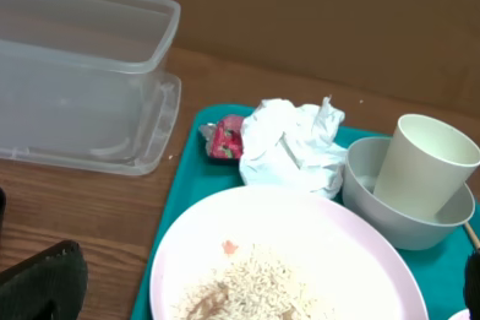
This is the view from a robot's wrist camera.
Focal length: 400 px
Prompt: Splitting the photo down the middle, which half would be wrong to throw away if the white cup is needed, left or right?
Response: Right

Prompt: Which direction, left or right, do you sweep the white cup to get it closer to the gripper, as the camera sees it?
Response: Left

